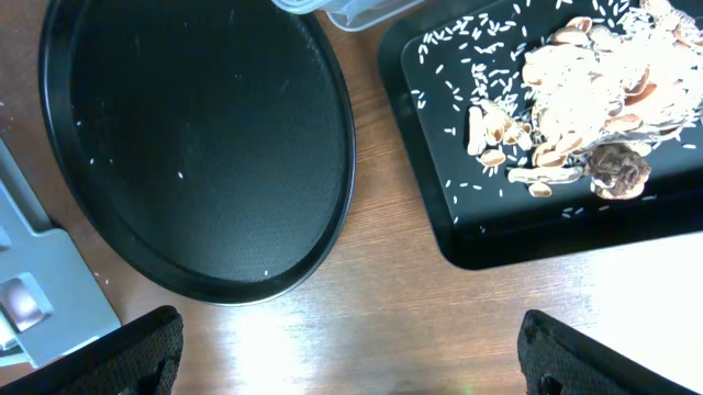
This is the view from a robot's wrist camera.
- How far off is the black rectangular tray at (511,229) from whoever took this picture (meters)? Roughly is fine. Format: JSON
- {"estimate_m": 0.29}
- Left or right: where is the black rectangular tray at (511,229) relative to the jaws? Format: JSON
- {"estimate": "right"}
